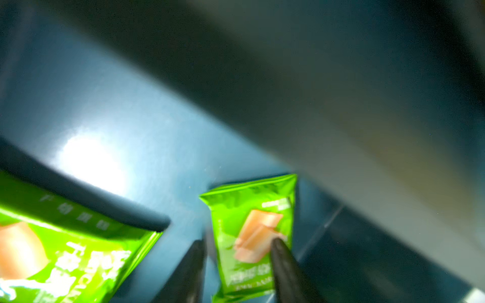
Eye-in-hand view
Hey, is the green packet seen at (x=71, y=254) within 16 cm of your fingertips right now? Yes
